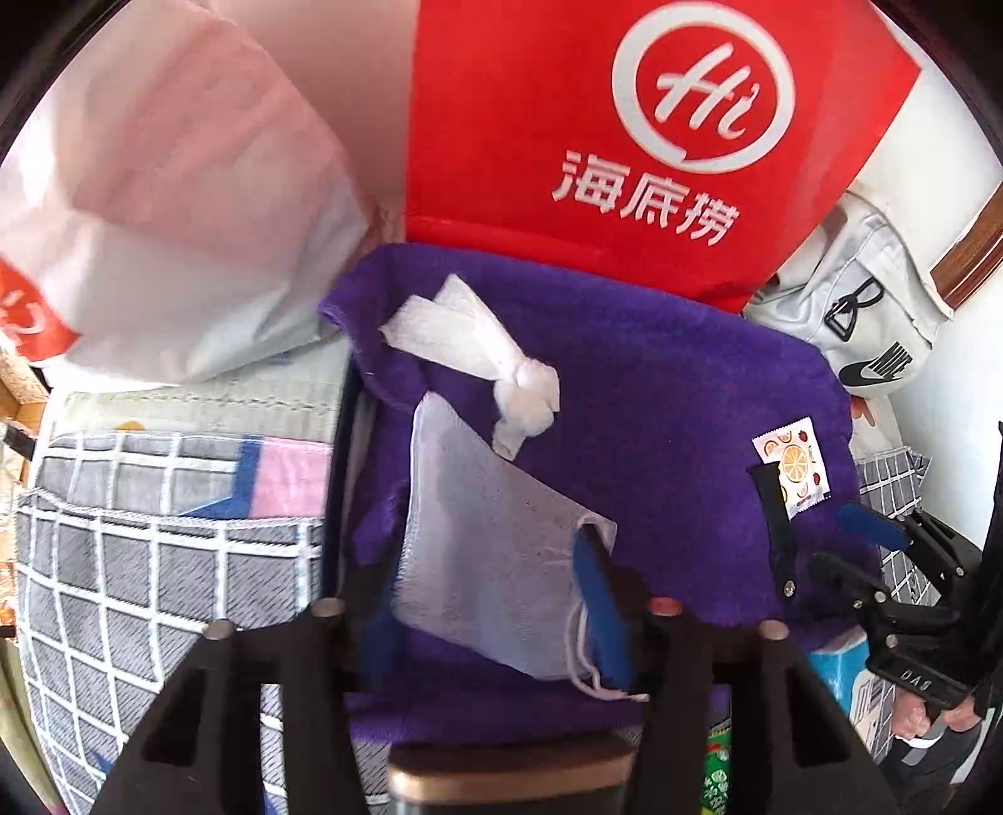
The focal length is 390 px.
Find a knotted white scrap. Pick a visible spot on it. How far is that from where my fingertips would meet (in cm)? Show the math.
Where the fingertips would meet: pixel (494, 536), depth ≈ 13.1 cm
Knotted white scrap: pixel (451, 329), depth ≈ 17.5 cm
Forward = object depth - fingertip depth = 17.5 - 13.1 = 4.4 cm
Right of the fingertips ≈ -2.1 cm
Down from the fingertips ≈ -8.5 cm
Distance = sqrt(forward^2 + right^2 + down^2) = sqrt(4.4^2 + (-2.1)^2 + (-8.5)^2) = 9.8 cm
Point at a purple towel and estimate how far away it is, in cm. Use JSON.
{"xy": [670, 386], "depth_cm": 20.9}
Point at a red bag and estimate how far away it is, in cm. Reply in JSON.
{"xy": [674, 145], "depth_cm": 11.5}
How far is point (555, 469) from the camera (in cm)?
17.4
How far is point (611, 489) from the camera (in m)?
0.177
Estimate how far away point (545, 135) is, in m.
0.119
